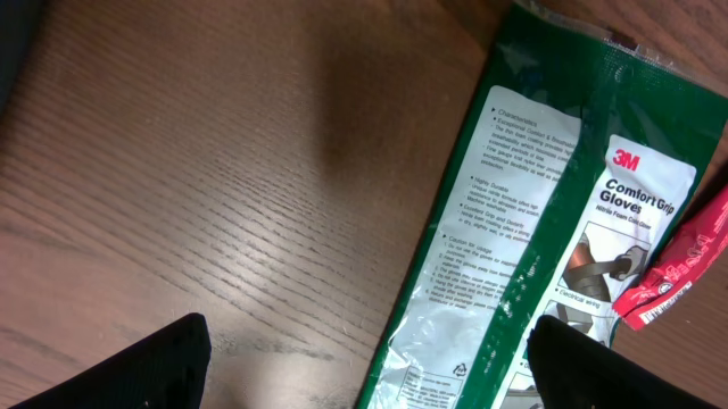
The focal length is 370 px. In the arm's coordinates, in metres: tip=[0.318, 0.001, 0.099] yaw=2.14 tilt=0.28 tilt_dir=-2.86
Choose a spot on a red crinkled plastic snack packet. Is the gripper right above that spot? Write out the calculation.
Red crinkled plastic snack packet: at (696, 245)
Where the gripper would land: (349, 229)
Gap right in the image ≈ 0.191 m
Gap up in the image ≈ -0.006 m
Image right, in the arm's axes = (cos(yaw), sin(yaw)) = (cos(2.14), sin(2.14)) = (-0.539, 0.842)
Image up, in the arm's axes = (-sin(yaw), cos(yaw)) = (-0.842, -0.539)
Move = gap right · image right + gap up · image up = 0.191 · (-0.539, 0.842) + (-0.006) · (-0.842, -0.539) = (-0.098, 0.164) m
New position = tip + move = (0.318, 0.001) + (-0.098, 0.164) = (0.220, 0.165) m
Distance to move = √((-0.098)² + 0.164²) = 0.191 m
Lined up (within 0.02 m)? 0.191 ≥ 0.02, so no
